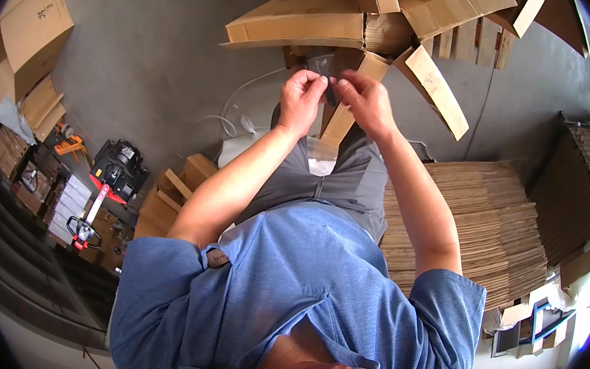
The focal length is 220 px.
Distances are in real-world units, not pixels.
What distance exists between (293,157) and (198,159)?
3.777 ft

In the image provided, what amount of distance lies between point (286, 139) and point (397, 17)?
0.345 m

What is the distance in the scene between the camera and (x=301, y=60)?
90.1cm

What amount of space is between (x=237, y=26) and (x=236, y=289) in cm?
48.5

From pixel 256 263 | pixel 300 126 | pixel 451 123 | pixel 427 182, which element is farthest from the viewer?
pixel 451 123

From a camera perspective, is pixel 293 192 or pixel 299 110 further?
pixel 293 192

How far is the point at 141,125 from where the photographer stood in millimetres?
1563

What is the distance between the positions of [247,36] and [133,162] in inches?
80.49

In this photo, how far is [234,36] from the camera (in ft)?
1.274

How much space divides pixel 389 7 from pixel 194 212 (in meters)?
0.520

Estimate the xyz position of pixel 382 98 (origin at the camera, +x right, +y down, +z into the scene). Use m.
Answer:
(0.146, -0.142, 0.322)

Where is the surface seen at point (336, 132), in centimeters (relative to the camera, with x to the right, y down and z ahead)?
(11.4, -14.0, 57.6)

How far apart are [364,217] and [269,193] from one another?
0.254 metres

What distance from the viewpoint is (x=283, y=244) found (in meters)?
0.281

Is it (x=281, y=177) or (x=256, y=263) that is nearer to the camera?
(x=256, y=263)

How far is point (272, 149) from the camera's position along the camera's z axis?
36.9cm

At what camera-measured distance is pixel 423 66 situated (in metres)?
0.353

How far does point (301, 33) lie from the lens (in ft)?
1.199

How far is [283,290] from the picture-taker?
21.5 centimetres

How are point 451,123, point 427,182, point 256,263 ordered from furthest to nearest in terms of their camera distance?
1. point 451,123
2. point 427,182
3. point 256,263

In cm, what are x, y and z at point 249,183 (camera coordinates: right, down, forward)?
(-7.8, -0.1, 37.2)

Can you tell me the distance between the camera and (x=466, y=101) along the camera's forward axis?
836 mm
